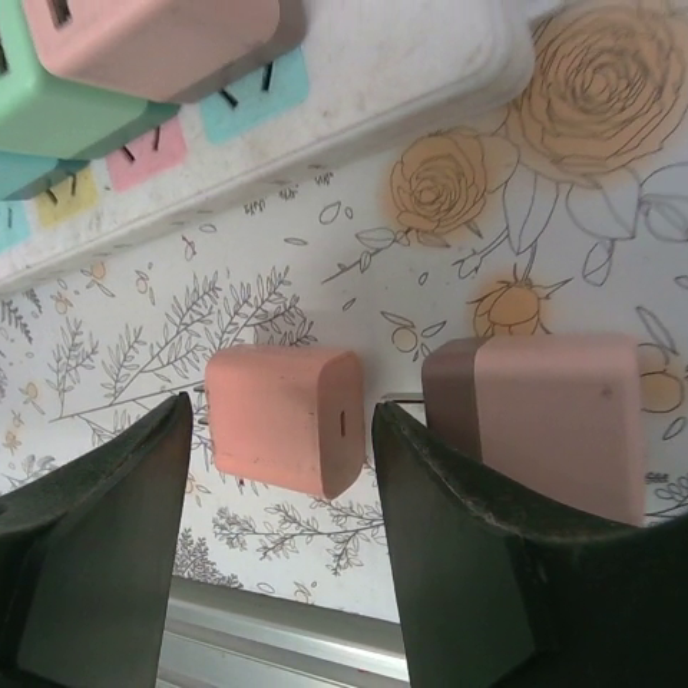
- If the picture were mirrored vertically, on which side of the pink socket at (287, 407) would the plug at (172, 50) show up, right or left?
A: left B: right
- A: left
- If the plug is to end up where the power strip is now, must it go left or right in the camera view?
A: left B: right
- B: right
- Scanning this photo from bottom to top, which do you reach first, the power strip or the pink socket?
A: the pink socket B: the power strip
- A: the pink socket
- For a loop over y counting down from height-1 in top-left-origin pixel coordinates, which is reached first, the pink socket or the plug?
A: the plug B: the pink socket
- B: the pink socket
